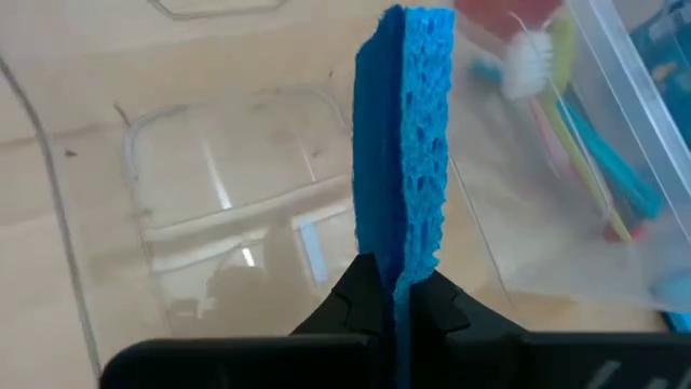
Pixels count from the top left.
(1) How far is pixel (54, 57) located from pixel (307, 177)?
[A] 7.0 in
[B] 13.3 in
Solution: [A] 7.0 in
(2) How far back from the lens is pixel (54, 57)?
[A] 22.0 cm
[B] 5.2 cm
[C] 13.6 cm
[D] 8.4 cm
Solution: [A] 22.0 cm
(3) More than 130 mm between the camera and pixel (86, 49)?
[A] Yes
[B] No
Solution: [A] Yes
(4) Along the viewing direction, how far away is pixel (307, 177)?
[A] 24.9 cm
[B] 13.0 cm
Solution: [A] 24.9 cm
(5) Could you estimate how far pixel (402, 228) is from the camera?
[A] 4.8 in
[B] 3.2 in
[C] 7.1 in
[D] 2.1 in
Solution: [B] 3.2 in
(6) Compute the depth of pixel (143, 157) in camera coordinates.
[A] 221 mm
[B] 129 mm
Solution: [A] 221 mm
